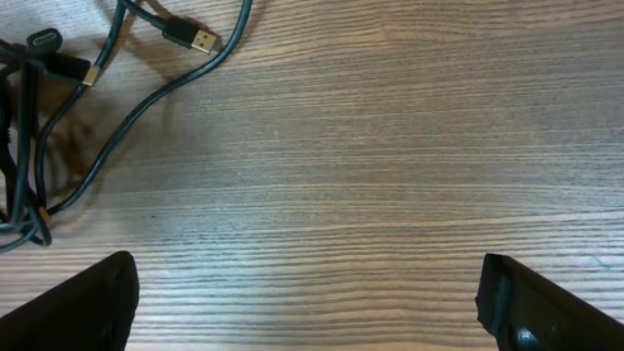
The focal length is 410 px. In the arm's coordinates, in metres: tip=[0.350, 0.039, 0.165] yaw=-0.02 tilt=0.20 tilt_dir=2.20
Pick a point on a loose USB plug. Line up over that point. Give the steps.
Loose USB plug: at (202, 37)
Spot straight below the gripper: (349, 106)
Gap right in the image ≈ -0.096 m
Gap up in the image ≈ 0.043 m
Image right, in the arm's axes = (cos(yaw), sin(yaw)) = (cos(-0.02), sin(-0.02)) = (1.000, -0.020)
Image up, in the arm's axes = (-sin(yaw), cos(yaw)) = (0.020, 1.000)
Move = gap right × image right + gap up × image up = -0.096 × (1.000, -0.020) + 0.043 × (0.020, 1.000) = (-0.095, 0.045) m
Goal = tip + move = (0.350, 0.039) + (-0.095, 0.045) = (0.255, 0.084) m
Length of the move = √((-0.095)² + 0.045²) = 0.105 m
Lined up to begin with (within 0.02 m)? 0.105 ≥ 0.02, so no
